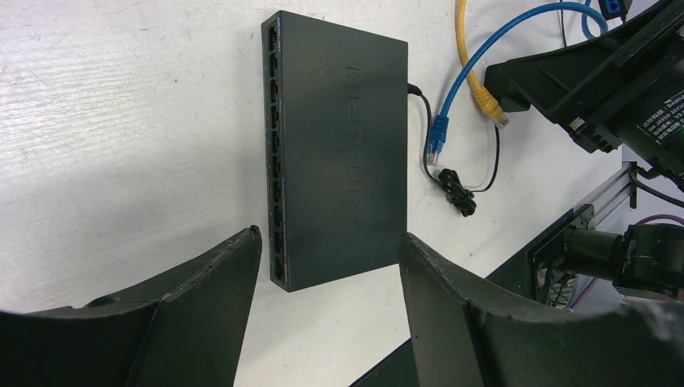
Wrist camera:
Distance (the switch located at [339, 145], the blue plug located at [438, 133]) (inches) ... 4.6
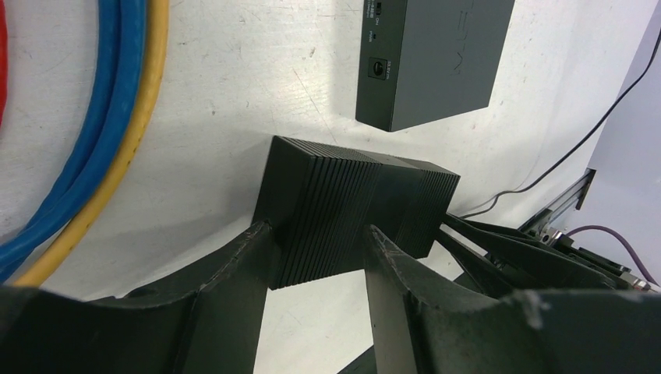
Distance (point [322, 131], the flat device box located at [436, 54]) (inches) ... 2.7
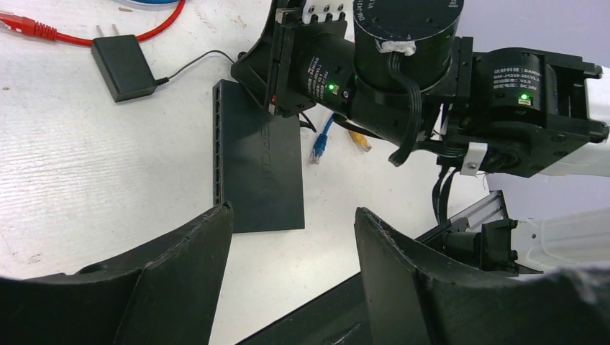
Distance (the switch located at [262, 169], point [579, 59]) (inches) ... 10.6
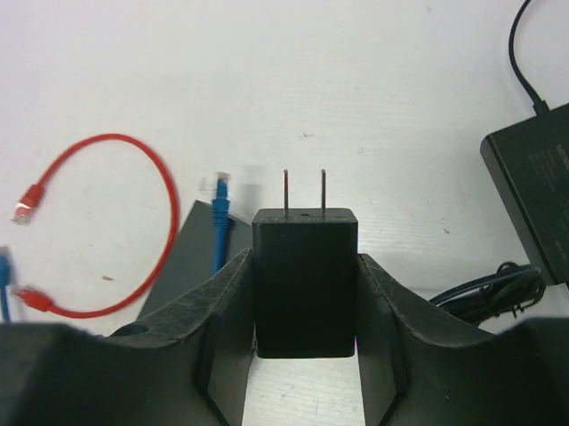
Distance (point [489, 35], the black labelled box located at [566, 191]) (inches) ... 5.6
